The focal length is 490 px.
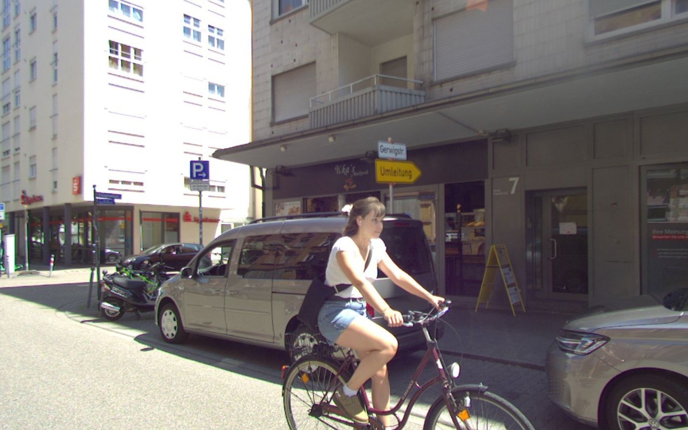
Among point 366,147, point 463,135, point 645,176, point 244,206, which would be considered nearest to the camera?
point 645,176

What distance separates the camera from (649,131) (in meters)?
7.95

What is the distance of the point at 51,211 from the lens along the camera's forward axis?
26595mm

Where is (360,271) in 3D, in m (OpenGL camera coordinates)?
(0.12, -0.38, -3.38)

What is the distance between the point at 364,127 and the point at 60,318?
286 inches

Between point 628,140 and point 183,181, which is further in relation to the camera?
point 183,181

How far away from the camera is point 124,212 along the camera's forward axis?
88.3 ft

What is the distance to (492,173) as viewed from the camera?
31.6 ft

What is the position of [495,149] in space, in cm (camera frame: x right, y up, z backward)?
(298, 124, -963)

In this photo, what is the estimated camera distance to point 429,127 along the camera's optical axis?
9.46 m

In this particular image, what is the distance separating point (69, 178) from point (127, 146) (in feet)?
10.7

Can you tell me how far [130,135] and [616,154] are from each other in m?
22.4

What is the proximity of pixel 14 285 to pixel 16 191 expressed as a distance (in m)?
15.6

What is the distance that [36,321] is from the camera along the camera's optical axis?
31.1 feet

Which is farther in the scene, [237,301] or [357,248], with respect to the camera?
[237,301]

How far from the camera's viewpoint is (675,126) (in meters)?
7.75

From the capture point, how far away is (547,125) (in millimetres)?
8923

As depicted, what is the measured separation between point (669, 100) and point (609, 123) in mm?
900

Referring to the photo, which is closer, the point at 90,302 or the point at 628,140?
the point at 628,140

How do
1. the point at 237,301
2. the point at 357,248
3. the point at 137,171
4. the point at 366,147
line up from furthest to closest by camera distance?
the point at 137,171, the point at 366,147, the point at 237,301, the point at 357,248

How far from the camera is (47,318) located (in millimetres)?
9779

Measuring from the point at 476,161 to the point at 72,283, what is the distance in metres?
15.2

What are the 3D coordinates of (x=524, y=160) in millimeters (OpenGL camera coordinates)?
(3414, 1005, -9262)
